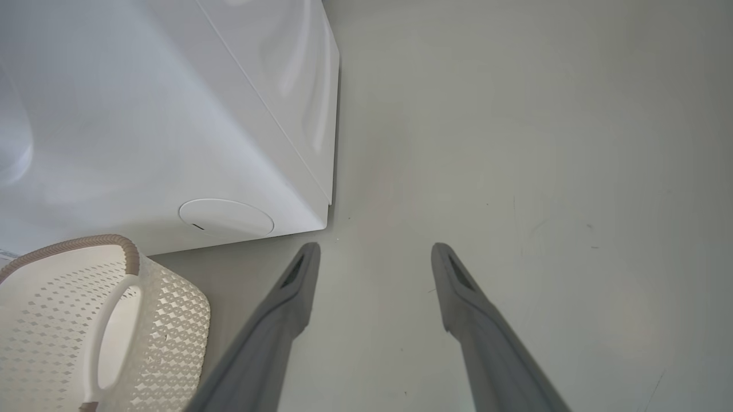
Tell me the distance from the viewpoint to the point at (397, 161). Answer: about 40.4 centimetres
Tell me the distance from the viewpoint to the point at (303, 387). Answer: about 29.4 centimetres
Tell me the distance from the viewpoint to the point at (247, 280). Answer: about 37.9 centimetres
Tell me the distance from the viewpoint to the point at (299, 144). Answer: about 30.7 centimetres
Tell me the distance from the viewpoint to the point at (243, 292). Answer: about 37.1 centimetres
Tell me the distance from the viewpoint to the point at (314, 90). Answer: about 37.8 centimetres
